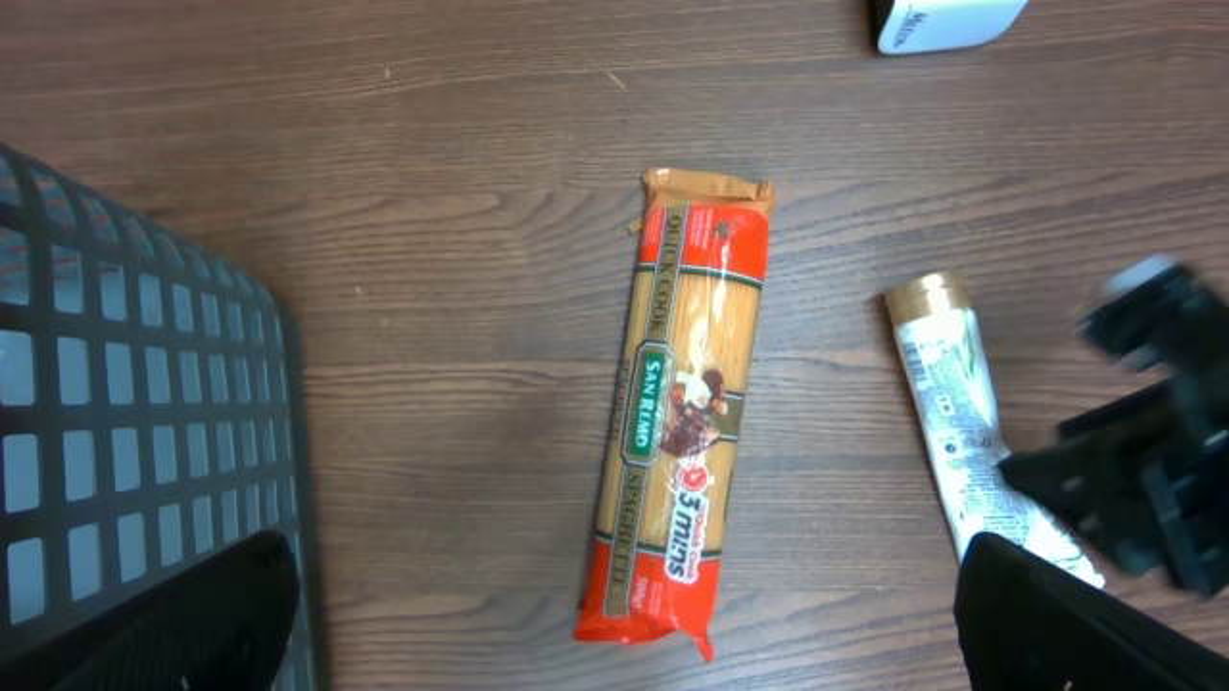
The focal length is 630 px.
Q1. If the tube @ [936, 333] is the target, which direction of camera turn would worsen the aim, left or right?
A1. left

Q2. Suppose this photo were printed on window glass so it reads correctly from indoors. Seen from indoors, is the long packet @ [680, 394] to the left or right of the tube?
A2. left

